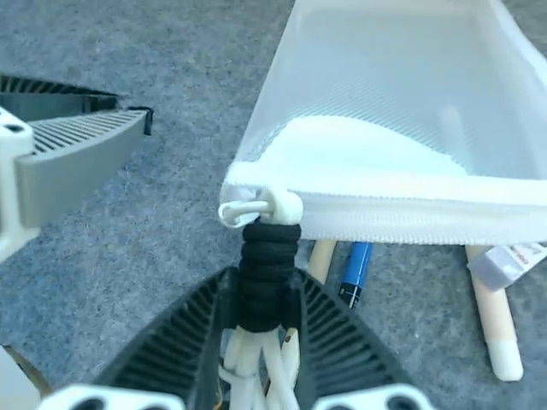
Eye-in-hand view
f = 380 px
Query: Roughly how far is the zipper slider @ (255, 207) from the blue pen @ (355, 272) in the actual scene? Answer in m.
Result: 0.081
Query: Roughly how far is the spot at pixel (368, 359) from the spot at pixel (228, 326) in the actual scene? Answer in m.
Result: 0.047
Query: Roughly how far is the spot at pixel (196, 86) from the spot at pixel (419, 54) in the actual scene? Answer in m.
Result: 0.154
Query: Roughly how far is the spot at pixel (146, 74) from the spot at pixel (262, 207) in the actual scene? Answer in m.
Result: 0.226
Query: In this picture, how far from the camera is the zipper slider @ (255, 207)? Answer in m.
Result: 0.126
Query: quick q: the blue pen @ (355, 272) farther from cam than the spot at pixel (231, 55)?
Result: No.
